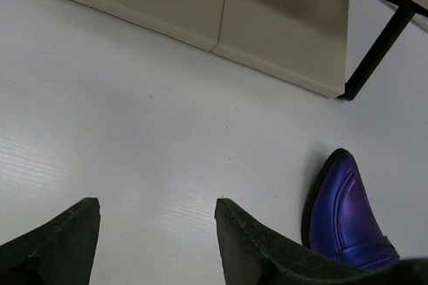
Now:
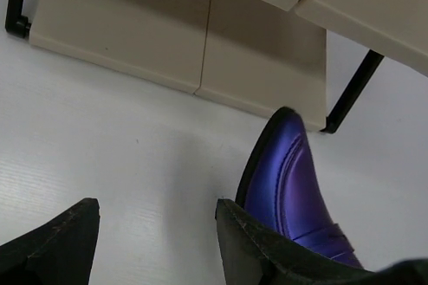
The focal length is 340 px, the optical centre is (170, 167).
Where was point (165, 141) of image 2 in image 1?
[180, 100]
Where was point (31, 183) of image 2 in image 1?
[42, 135]
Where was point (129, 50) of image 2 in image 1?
[146, 1]
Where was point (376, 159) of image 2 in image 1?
[392, 130]
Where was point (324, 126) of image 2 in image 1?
[342, 93]
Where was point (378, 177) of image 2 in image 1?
[393, 148]
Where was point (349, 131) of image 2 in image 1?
[367, 99]
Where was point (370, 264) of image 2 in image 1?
hidden
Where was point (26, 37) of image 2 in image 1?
out of view
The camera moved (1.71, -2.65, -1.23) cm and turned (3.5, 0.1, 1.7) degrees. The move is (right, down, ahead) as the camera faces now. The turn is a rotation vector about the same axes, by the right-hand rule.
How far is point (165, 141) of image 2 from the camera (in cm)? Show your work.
In image 1: (180, 100)
Lens distortion: small
Without the rotation = (180, 100) rotated by (-3.5, -0.1, -1.7) degrees = (178, 121)
Shift in y = 121 - 141 = -20 px
Pixels from centre = 121 - 167 = -46 px
Depth = (focal length * move down - pixels from centre * move ahead) / shift = (340 * (-2.65) - (-46) * (-1.23)) / (-20) = (-901 - 56.58) / (-20) = -957.58 / (-20) = 47.9 cm
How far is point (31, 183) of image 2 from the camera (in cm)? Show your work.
In image 1: (42, 135)
Lens distortion: small
Without the rotation = (42, 135) rotated by (-3.5, -0.1, -1.7) degrees = (41, 160)
Shift in y = 160 - 183 = -23 px
Pixels from centre = 160 - 167 = -7 px
Depth = (focal length * move down - pixels from centre * move ahead) / shift = (340 * (-2.65) - (-7) * (-1.23)) / (-23) = (-901 - 8.61) / (-23) = -909.61 / (-23) = 39.5 cm
